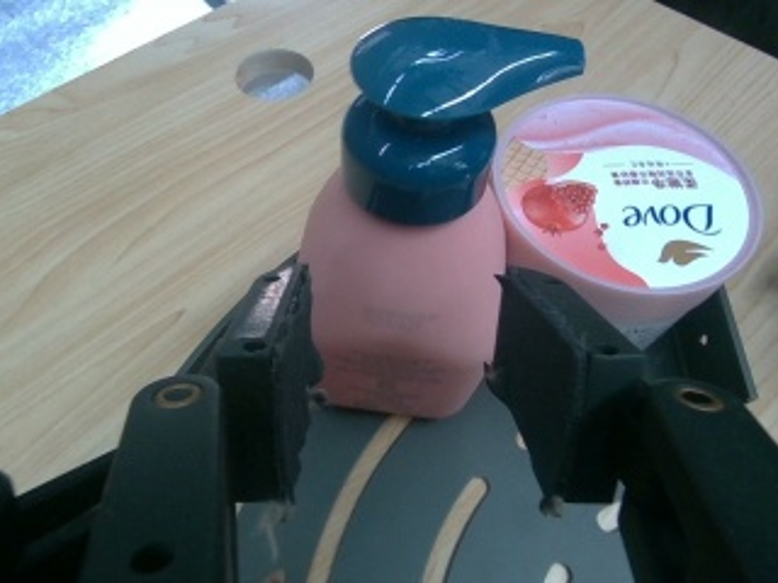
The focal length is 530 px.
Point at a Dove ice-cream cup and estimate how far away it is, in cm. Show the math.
Pixel: (630, 202)
Edge pixels: (507, 134), (728, 275)
Apparent size = √((728 - 507)² + (275 - 134)²) = 262 px
Physical size ≈ 9.1 cm
Distance from the camera = focal length × physical size / apparent size = 530 × 9.1 / 262 = 18.4 cm
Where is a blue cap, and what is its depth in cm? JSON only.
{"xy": [438, 66], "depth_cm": 11.1}
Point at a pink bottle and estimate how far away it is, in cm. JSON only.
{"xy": [402, 248], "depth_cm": 12.5}
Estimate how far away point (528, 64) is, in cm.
11.0
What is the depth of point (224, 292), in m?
0.253
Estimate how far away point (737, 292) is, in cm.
25.3
